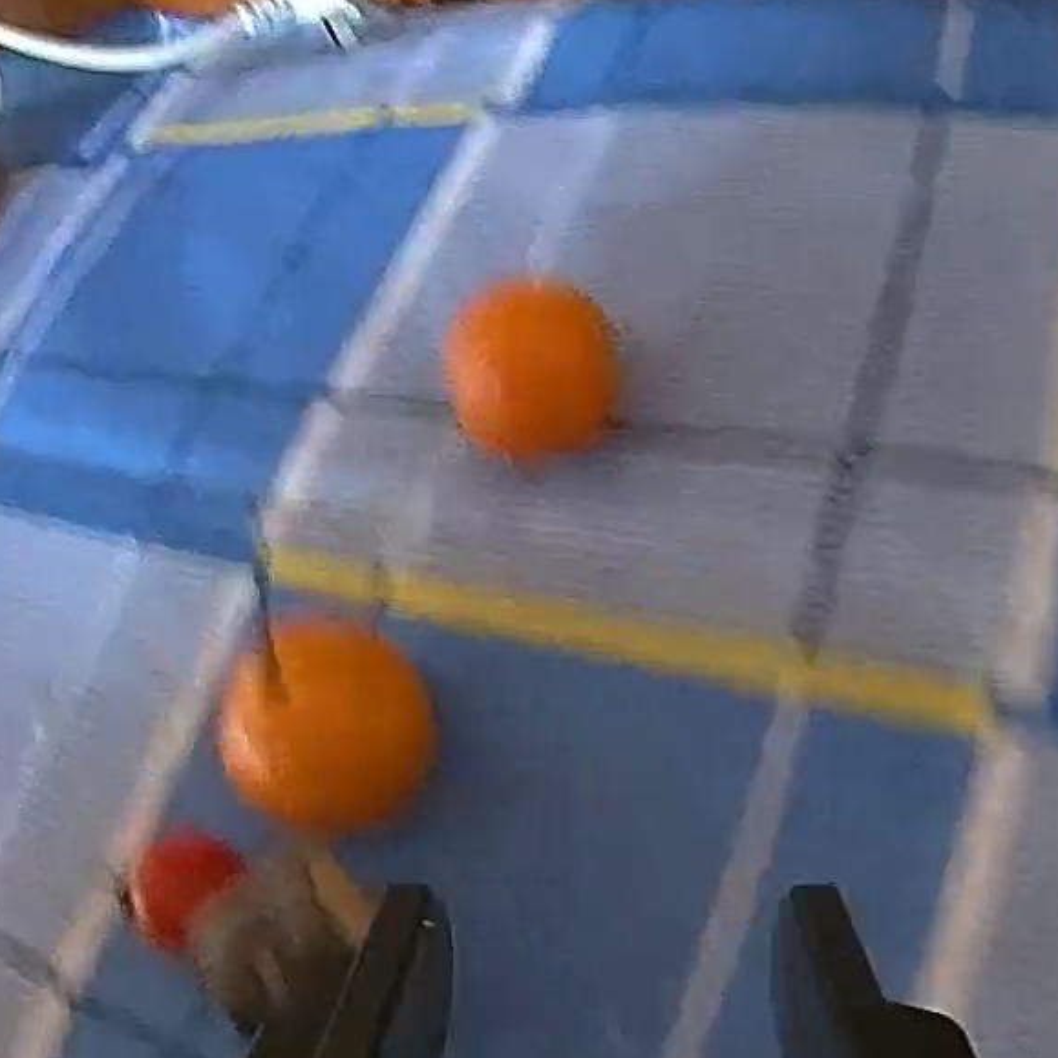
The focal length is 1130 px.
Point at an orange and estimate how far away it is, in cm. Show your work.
Pixel: (525, 357)
Edges: (509, 281), (553, 454)
Size in pixels = sqrt((553 - 509)^2 + (454 - 281)^2) = 179 px
Actual size: about 3.7 cm
Distance = focal length * actual size / size in pixels = 1130 * 3.7 / 179 = 23.4 cm
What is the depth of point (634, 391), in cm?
24.1
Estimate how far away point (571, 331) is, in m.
0.217
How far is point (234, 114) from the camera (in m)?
0.357
